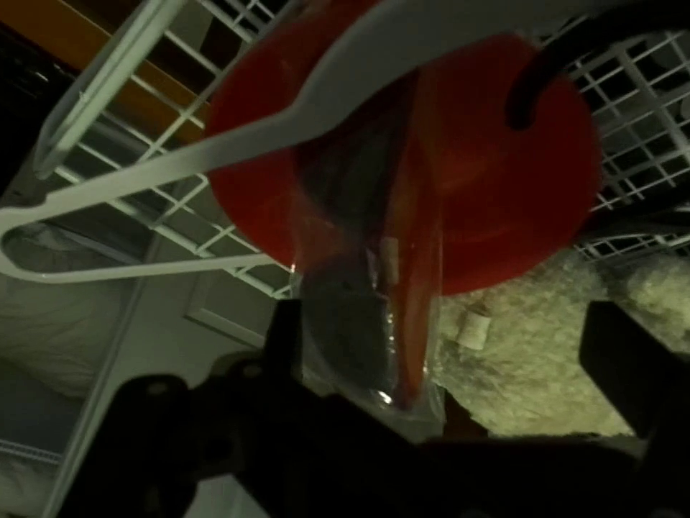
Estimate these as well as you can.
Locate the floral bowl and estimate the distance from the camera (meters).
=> I don't see any floral bowl in this image.
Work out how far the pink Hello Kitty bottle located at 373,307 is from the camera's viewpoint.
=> This image doesn't seem to have a pink Hello Kitty bottle in it.
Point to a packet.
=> 348,317
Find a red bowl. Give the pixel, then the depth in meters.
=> 510,180, 0.160 m
